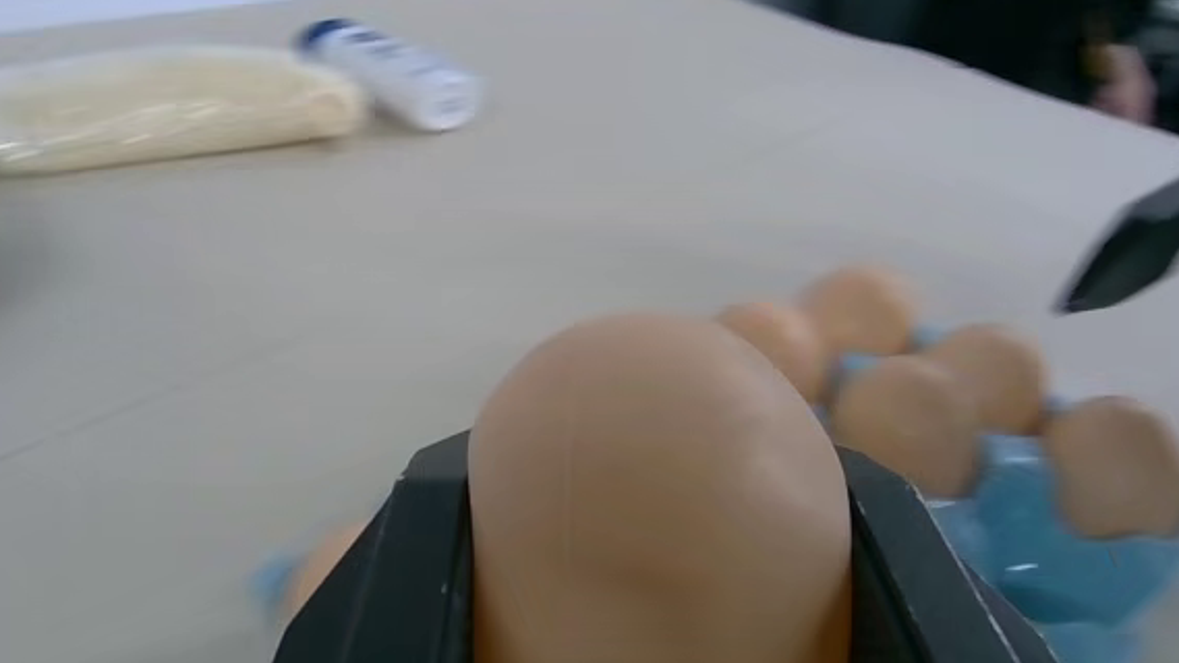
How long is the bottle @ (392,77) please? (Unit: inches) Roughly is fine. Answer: approx. 4 inches
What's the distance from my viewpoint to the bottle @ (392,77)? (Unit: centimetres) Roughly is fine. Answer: approx. 43 centimetres
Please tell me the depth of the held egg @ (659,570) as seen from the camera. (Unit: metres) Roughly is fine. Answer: approx. 0.07 metres
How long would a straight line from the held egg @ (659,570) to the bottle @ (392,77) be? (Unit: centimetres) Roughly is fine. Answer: approx. 43 centimetres
